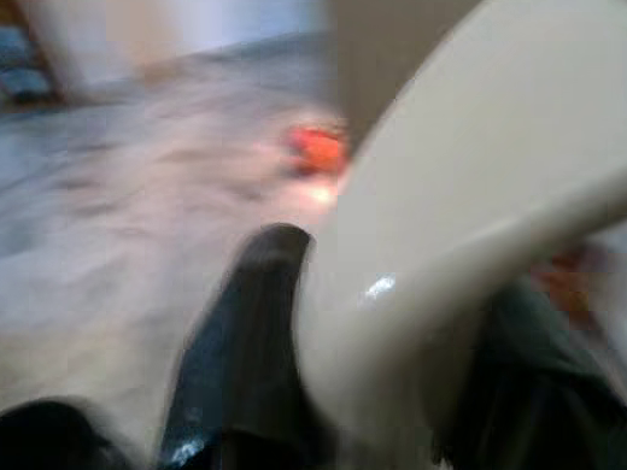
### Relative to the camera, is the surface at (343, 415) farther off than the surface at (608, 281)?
No.

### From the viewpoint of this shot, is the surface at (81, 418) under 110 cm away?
Yes.

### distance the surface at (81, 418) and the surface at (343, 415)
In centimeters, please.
About 86.9 cm.

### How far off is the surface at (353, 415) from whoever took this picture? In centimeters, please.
About 5.8 cm.

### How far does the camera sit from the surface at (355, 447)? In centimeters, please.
About 6.1 cm.

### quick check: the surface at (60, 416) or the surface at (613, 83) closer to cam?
The surface at (613, 83).

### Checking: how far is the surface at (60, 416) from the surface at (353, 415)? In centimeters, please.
About 88.6 cm.

